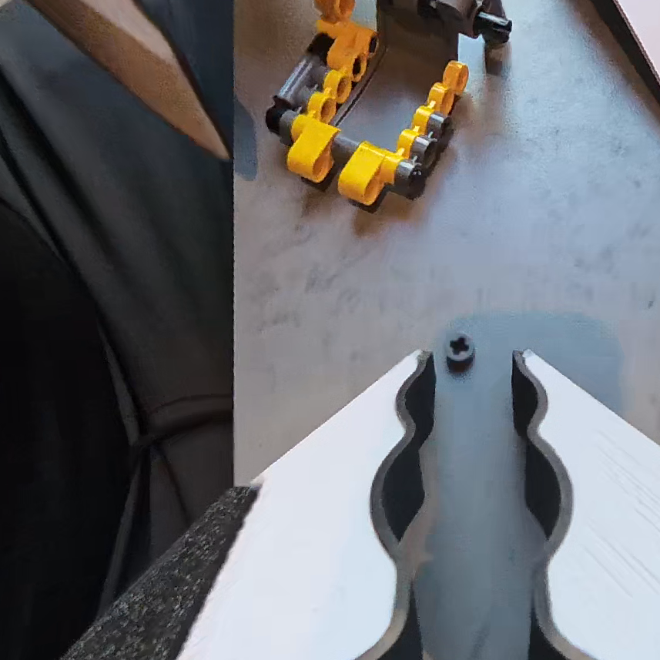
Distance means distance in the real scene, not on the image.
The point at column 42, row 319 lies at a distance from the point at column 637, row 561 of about 27 cm.
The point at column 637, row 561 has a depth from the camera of 7 cm.
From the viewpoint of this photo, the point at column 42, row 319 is 29 cm away.
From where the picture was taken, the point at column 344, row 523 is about 9 cm away.
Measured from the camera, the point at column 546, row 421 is 10 cm away.
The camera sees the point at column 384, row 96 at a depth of 19 cm.
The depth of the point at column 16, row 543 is 24 cm.
